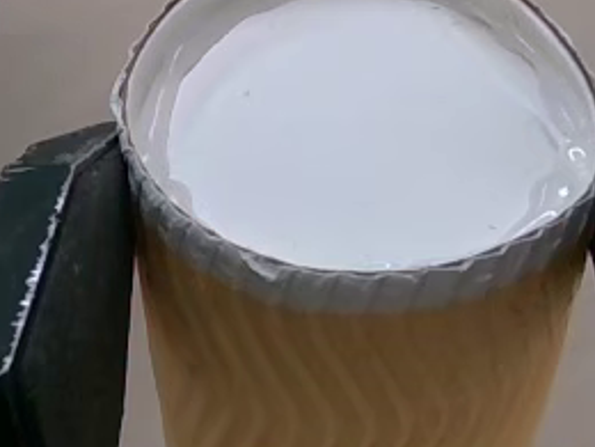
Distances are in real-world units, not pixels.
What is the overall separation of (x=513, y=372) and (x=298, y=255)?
2.9 cm

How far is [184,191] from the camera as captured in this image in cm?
9.3

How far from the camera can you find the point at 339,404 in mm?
95

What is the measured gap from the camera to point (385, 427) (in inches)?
3.80

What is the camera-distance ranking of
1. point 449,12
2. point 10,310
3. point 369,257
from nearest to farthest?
1. point 10,310
2. point 369,257
3. point 449,12

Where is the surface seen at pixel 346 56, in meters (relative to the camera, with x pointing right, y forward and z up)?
(0.006, 0.107, 0.020)

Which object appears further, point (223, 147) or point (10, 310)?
point (223, 147)

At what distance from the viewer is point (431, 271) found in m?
0.084

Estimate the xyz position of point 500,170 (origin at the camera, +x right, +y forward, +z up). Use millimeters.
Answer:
(21, 95, 6)

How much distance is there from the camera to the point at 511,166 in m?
0.095

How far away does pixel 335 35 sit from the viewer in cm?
10.9

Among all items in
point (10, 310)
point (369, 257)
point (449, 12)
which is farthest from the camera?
point (449, 12)

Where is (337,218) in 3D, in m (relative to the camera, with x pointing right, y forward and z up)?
(0.004, 0.090, 0.001)

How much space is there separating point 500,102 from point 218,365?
4.3 cm

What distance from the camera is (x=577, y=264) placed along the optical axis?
9.9 centimetres

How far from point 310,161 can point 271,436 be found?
30mm

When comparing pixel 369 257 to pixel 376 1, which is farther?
pixel 376 1

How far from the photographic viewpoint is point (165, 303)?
10.3cm

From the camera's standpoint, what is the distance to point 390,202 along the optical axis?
0.301ft

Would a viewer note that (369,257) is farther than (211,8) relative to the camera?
No

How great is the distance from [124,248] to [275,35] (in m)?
0.032

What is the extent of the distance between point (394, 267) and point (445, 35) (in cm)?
3.7

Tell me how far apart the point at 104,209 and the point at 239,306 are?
0.055 feet
